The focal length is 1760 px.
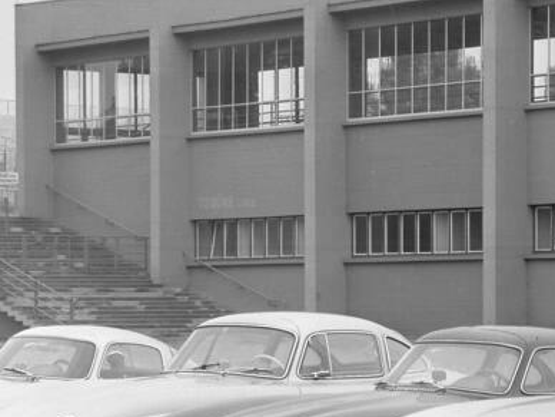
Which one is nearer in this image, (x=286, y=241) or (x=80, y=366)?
(x=80, y=366)

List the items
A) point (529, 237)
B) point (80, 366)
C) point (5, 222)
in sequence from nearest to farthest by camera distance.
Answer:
1. point (80, 366)
2. point (529, 237)
3. point (5, 222)

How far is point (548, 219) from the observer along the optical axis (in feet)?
142

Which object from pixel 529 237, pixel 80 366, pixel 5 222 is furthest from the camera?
pixel 5 222

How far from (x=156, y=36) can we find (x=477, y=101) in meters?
10.7

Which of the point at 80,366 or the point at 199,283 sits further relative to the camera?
the point at 199,283

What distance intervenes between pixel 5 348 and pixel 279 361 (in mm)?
2978

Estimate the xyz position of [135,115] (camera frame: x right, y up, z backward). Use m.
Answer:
(-4.27, 2.79, -53.38)

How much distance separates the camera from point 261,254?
49651 mm

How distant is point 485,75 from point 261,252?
385 inches

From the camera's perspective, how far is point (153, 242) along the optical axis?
51.0m

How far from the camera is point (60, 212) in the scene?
2154 inches

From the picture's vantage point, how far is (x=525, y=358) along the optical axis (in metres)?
11.0

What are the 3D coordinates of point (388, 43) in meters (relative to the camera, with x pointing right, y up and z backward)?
(2.94, 4.36, -46.65)

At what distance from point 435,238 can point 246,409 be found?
113 ft

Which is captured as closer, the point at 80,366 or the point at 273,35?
the point at 80,366

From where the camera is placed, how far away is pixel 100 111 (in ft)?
178

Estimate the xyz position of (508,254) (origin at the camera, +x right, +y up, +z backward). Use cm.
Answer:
(565, -112, -4275)

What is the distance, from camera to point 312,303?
46.8m

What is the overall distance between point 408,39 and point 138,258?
431 inches

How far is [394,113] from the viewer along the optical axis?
154 feet

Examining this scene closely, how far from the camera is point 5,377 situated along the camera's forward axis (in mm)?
14056

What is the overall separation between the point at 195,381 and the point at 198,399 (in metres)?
0.58
